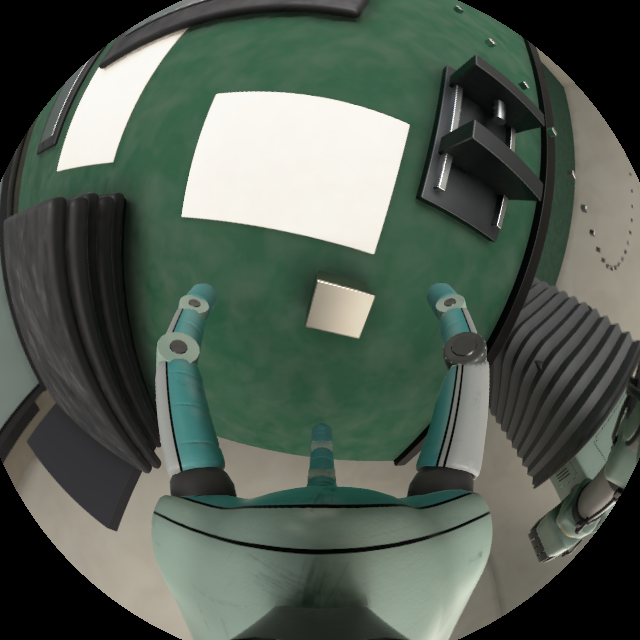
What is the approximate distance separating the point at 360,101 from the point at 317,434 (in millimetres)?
326

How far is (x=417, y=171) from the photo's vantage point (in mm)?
166

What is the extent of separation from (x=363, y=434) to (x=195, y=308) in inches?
14.21

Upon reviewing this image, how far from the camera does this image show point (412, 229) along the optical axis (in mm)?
194

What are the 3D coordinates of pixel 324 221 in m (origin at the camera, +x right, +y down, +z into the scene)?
(0.004, -0.097, 0.191)

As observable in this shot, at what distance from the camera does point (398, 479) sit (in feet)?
4.518

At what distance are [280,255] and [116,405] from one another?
0.290 meters

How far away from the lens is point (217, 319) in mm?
240

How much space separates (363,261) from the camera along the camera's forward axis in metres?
0.211

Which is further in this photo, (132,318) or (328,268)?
(132,318)

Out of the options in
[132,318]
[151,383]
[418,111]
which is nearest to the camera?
[418,111]

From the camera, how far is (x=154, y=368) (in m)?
0.280

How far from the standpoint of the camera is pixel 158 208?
175 millimetres

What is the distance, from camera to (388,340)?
253mm

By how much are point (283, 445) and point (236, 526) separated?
40.8cm

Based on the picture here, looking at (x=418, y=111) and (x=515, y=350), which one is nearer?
(x=418, y=111)

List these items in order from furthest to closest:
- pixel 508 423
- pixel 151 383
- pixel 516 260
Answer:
pixel 508 423
pixel 151 383
pixel 516 260

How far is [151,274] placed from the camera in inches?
8.30

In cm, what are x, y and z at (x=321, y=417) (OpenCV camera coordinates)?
(0.2, 15.9, 31.7)

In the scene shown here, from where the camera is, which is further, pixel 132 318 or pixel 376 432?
pixel 376 432

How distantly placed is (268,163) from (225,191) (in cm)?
5.3

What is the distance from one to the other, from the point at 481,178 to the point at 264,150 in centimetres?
23.2

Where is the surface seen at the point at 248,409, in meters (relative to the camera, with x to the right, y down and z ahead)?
(-0.118, 0.147, 0.311)
